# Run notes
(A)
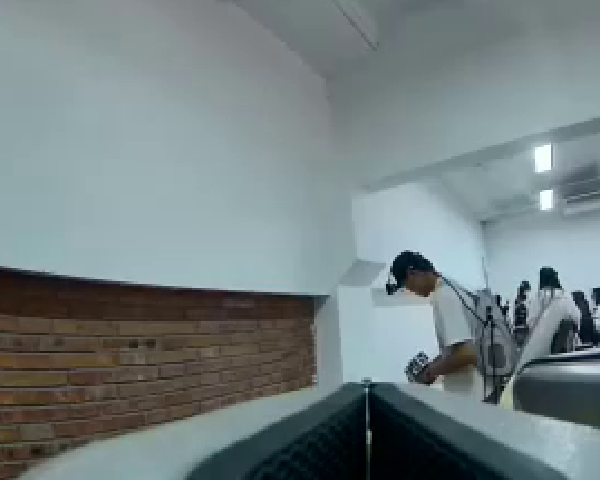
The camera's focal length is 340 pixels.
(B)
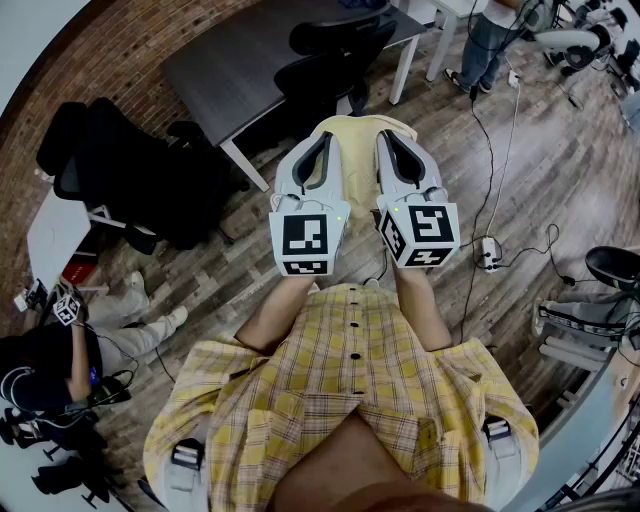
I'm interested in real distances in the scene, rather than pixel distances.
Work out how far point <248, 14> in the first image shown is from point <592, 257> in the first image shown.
The estimated distance from point <592, 257> in the first image shown to point <248, 14> in the first image shown is 22.0 feet.

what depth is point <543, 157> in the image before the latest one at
Point <543, 157> in the image before the latest one is at a depth of 10.6 feet.

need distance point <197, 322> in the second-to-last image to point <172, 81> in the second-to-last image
The real-world distance between point <197, 322> in the second-to-last image and point <172, 81> in the second-to-last image is approximately 3.6 feet.

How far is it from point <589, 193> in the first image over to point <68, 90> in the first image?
A straight line from point <589, 193> in the first image to point <68, 90> in the first image would be 23.7 feet long.

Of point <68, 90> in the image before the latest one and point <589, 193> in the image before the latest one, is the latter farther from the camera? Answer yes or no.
yes

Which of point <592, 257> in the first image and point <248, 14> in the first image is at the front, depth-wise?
Weighing point <592, 257> in the first image against point <248, 14> in the first image for camera distance, the nearer is point <248, 14> in the first image.

